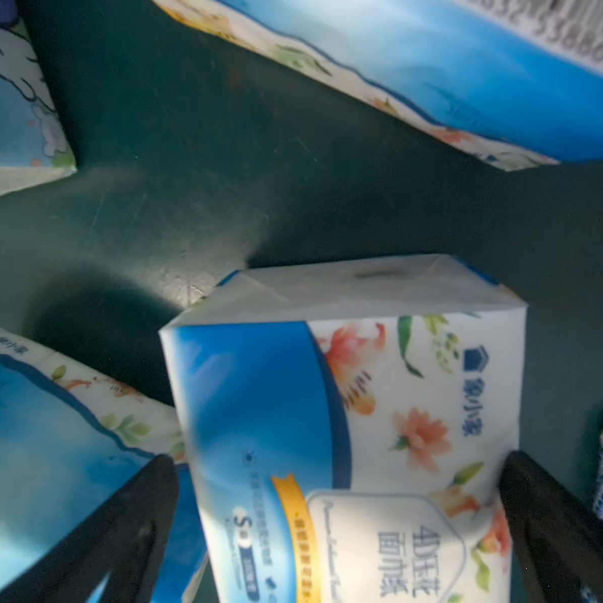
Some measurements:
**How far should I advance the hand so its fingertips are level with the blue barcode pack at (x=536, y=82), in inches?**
About 0.5 in, forward only.

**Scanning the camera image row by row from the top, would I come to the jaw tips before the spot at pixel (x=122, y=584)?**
Yes.

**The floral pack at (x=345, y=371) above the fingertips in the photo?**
Yes.

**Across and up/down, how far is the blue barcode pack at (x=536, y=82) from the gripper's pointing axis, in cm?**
Go 4.0 cm to the right and 9.2 cm up.

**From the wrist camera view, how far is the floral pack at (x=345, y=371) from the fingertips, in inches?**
Distance is 1.5 in.

